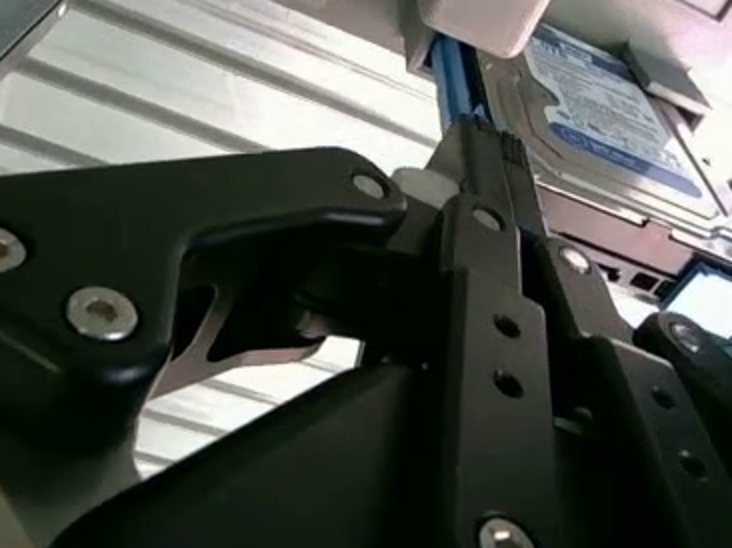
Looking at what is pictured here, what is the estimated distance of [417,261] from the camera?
11.5cm

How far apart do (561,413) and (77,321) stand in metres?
0.061

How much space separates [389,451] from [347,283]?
1.37 inches

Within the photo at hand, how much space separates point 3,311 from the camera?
0.072 metres

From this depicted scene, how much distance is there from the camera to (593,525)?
0.267 ft

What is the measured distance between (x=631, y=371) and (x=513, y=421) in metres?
0.024

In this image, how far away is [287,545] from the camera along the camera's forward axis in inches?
2.64

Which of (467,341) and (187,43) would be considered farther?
(187,43)

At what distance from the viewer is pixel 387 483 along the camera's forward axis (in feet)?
0.251

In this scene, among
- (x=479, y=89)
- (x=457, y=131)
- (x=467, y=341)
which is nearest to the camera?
(x=467, y=341)

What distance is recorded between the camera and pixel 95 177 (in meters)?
0.092

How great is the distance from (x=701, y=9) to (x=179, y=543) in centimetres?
32.8

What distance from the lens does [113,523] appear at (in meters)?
0.063

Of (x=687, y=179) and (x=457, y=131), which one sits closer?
(x=457, y=131)

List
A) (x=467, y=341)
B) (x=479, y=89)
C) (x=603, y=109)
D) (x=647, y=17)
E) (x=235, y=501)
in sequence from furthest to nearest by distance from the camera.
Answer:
1. (x=647, y=17)
2. (x=603, y=109)
3. (x=479, y=89)
4. (x=467, y=341)
5. (x=235, y=501)

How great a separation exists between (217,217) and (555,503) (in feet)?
0.164

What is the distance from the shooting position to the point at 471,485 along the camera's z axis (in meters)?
0.070

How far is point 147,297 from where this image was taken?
0.080 m

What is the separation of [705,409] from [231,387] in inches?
15.69

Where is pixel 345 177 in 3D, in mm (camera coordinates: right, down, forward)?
(-3, -14, 115)

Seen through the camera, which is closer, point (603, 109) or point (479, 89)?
point (479, 89)

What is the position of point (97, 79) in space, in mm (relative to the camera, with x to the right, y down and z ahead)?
(-122, -89, 361)

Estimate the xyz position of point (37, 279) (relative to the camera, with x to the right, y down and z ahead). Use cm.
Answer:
(-3.1, 0.0, 7.7)
